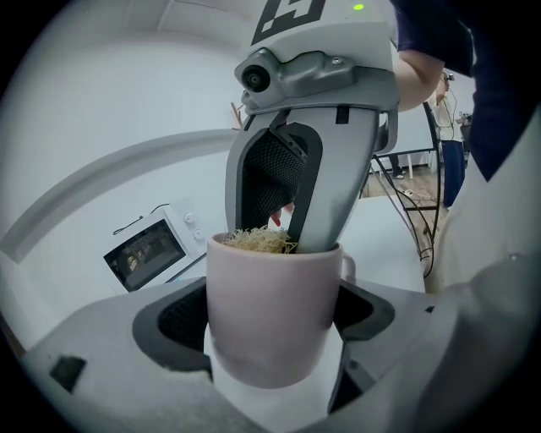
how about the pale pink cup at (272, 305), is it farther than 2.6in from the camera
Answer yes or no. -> no
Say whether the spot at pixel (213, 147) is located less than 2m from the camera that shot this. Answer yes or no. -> yes
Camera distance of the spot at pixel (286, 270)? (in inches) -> The spot at pixel (286, 270) is at a depth of 1.6in.
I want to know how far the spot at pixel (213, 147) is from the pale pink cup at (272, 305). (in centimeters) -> distance from the spot at pixel (213, 147) to the pale pink cup at (272, 305) is roughly 127.4cm
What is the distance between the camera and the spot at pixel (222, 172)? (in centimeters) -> From the lens, the spot at pixel (222, 172) is about 108.0cm away.
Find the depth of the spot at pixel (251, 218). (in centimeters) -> The spot at pixel (251, 218) sits 11.1cm from the camera.
